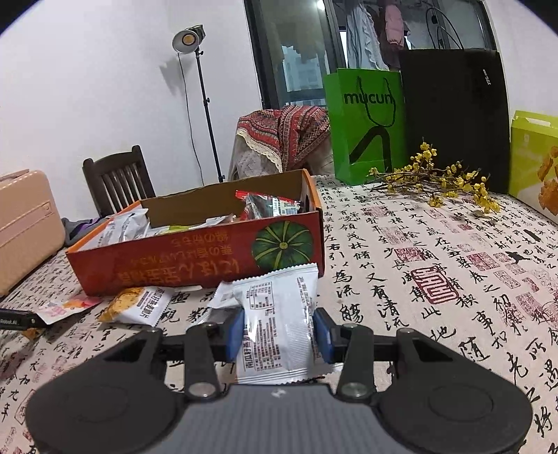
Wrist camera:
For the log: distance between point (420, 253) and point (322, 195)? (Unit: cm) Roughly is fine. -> 28 cm
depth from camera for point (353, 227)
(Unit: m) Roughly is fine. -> 0.36 m
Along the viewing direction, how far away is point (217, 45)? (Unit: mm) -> 1411 mm
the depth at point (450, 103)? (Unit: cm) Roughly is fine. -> 40 cm
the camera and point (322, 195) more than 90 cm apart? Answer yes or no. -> no
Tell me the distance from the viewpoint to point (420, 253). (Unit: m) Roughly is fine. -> 0.27 m
